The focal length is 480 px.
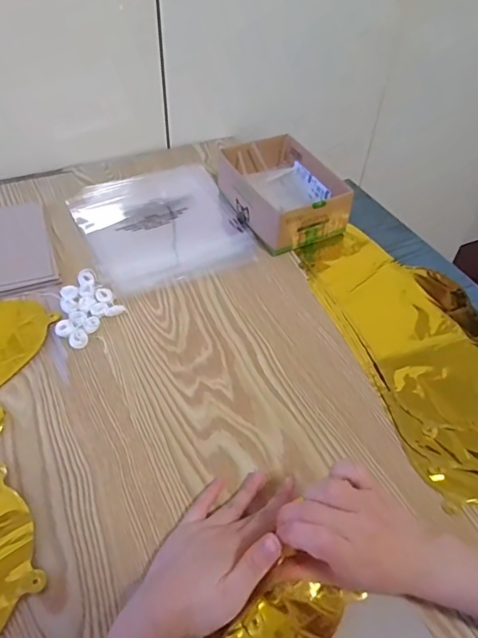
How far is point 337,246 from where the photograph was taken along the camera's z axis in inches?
27.96

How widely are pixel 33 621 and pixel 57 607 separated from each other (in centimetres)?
1.8

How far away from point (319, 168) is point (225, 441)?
43.5 cm

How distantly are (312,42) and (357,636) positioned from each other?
3.478ft

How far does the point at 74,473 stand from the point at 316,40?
97.9 centimetres

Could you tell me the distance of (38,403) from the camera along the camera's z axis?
49.3 cm

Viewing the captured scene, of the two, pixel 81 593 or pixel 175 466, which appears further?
pixel 175 466

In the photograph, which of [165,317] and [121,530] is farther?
[165,317]

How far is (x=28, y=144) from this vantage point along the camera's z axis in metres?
0.819

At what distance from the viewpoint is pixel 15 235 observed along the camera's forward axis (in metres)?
0.659

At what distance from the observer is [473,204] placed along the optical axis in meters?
1.516

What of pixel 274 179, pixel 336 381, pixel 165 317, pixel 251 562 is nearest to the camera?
pixel 251 562

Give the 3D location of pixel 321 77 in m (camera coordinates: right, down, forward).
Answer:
(0.183, -0.537, 1.066)

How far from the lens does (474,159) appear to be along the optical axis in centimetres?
141.8

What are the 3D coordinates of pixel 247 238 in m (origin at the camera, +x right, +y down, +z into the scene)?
(0.013, -0.115, 0.682)

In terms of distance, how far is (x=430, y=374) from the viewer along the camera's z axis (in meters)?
0.538

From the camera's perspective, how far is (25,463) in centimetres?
44.7

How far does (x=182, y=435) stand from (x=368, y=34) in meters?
0.893

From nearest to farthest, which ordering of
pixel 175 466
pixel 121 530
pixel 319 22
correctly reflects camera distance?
1. pixel 121 530
2. pixel 175 466
3. pixel 319 22

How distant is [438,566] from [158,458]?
0.252m

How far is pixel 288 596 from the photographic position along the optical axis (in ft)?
1.223

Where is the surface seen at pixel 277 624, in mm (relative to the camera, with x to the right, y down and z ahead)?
(29, 230, 362)
